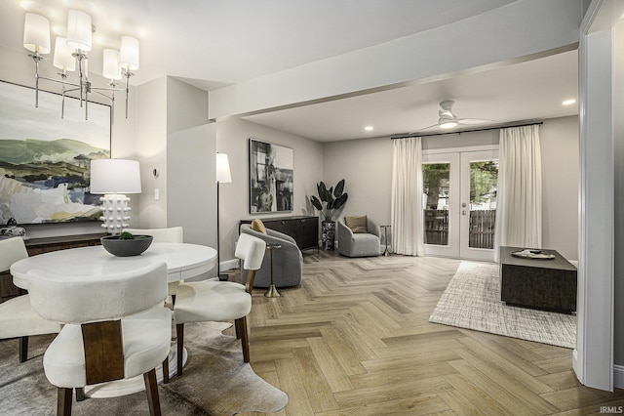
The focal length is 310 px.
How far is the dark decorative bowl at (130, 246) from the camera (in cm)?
192.3
